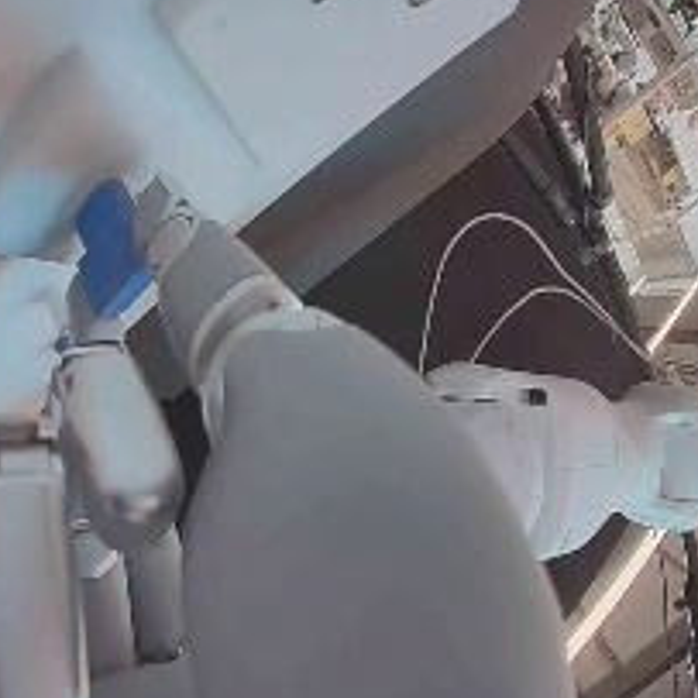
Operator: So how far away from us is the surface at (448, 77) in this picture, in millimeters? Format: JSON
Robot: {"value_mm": 264}
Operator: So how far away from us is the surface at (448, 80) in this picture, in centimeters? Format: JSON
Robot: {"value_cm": 27.1}
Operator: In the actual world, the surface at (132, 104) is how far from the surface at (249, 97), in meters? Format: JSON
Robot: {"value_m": 0.041}
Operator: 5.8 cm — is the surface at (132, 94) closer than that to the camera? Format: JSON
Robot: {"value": false}
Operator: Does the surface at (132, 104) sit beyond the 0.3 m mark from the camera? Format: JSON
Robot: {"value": false}
